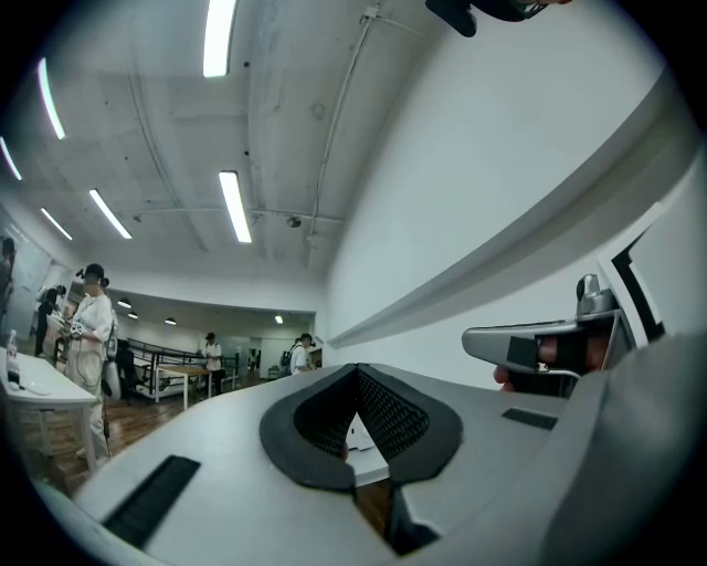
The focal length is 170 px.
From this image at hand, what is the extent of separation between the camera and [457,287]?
0.727 metres

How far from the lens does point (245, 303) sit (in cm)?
289.9

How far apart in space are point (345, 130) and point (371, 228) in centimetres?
106.2

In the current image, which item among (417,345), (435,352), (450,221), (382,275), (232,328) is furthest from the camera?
(232,328)

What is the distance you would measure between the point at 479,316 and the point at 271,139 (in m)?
2.392

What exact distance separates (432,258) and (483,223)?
0.265m

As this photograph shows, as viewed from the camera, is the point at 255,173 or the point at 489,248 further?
the point at 255,173

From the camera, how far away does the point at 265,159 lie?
159.3 cm

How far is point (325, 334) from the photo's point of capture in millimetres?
3178

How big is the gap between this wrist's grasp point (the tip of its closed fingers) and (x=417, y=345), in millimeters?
995

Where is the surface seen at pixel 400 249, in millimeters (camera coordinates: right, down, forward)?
(270, -195, 949)

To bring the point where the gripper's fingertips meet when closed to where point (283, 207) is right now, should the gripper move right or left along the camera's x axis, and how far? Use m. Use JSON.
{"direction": "left", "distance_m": 1.085}

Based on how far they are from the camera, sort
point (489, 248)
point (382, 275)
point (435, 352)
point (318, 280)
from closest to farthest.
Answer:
point (489, 248) → point (435, 352) → point (382, 275) → point (318, 280)

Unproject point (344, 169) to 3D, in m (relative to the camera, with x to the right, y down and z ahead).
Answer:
(-0.119, -1.301, 1.707)

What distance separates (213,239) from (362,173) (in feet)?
10.352

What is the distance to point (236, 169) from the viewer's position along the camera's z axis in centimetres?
169.0

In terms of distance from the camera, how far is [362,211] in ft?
5.335

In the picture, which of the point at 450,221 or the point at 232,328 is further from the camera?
the point at 232,328

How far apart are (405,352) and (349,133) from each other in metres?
2.018

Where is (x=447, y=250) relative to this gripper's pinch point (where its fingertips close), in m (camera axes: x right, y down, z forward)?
(0.366, -0.182, 0.502)

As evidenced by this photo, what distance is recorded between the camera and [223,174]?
48.56 inches

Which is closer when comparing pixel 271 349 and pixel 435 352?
pixel 435 352

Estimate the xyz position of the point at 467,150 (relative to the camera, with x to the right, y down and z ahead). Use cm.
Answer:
(45.3, -52.7, 48.6)

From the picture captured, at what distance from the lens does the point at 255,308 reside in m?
2.992

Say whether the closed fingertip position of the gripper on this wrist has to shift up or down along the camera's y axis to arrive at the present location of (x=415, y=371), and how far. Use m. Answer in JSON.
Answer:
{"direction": "down", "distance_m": 0.507}

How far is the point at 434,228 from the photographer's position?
2.259 ft

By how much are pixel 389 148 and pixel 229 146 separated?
1.899 meters
